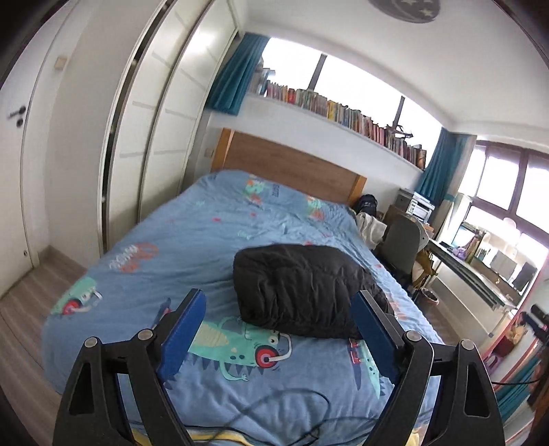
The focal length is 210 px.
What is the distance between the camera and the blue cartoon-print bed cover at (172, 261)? 68.9 cm
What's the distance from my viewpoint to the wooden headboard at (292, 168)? 202.7 cm
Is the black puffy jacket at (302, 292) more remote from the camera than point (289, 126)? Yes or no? no
